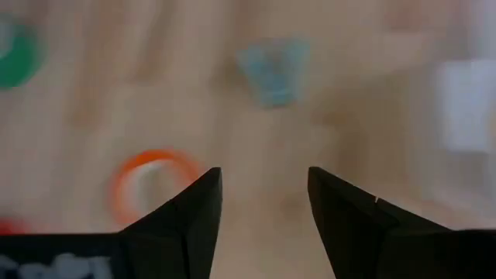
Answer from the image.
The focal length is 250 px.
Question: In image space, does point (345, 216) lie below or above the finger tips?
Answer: Point (345, 216) appears below the finger tips in the photo.

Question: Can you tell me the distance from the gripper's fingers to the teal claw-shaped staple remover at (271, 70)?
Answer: I estimate 0.13 m.

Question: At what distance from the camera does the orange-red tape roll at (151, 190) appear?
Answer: Estimated at 0.21 m.

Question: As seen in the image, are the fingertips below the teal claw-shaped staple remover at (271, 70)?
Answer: Yes.

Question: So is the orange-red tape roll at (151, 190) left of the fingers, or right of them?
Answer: The orange-red tape roll at (151, 190)? left.

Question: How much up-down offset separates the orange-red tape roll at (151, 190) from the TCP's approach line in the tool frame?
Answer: Shift 0.06 m down to line up.

